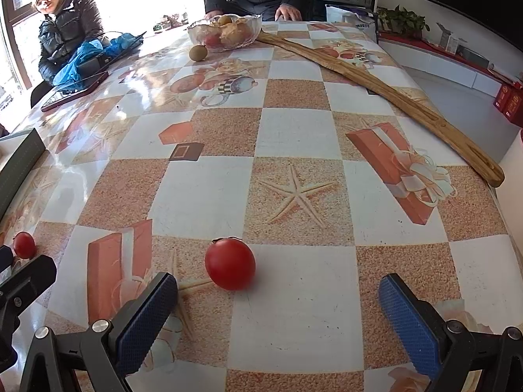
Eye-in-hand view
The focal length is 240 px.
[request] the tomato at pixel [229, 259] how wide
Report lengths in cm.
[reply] Approximately 2.2 cm.
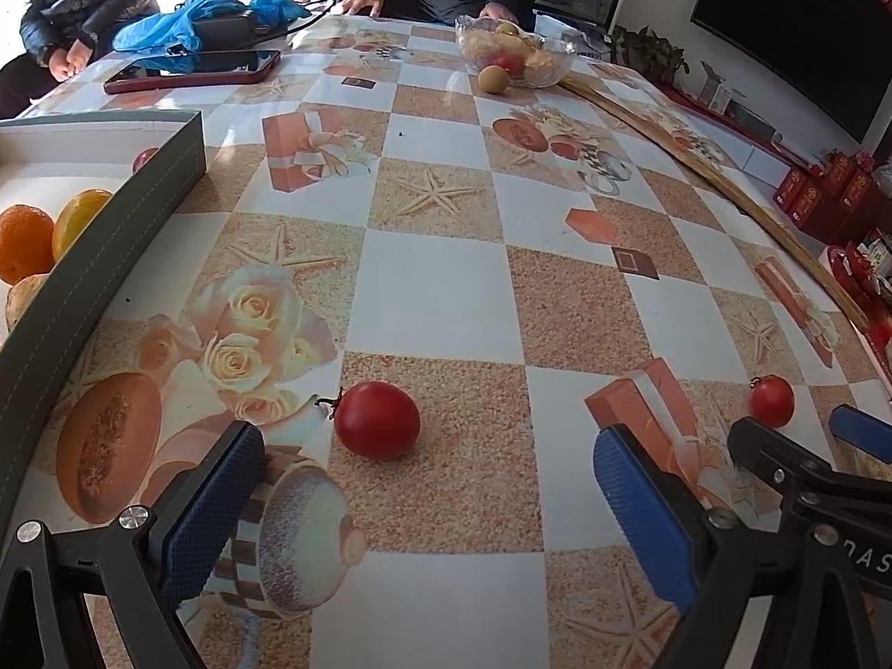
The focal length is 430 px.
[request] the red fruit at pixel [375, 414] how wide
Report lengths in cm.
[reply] Approximately 2.3 cm.
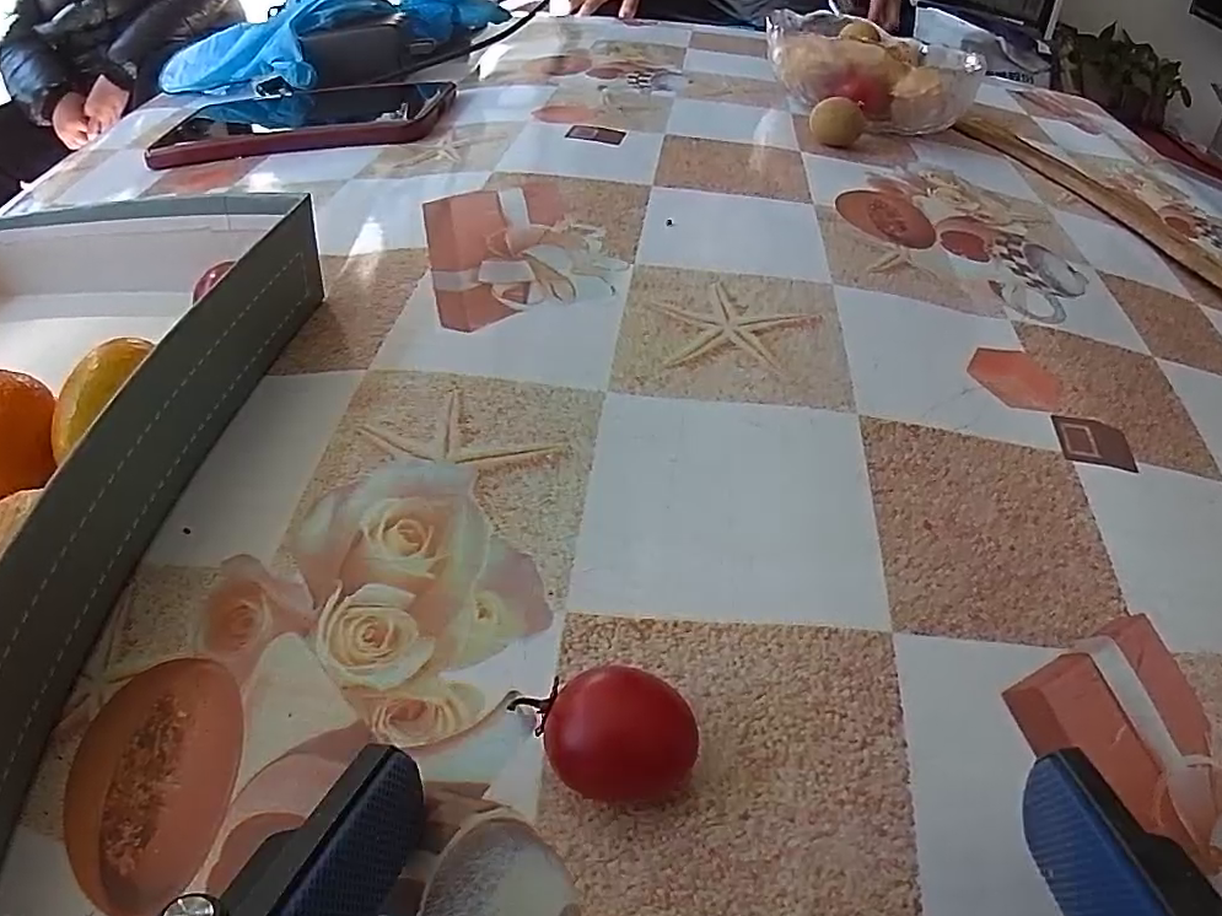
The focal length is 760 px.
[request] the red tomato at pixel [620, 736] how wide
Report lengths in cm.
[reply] Approximately 2.3 cm.
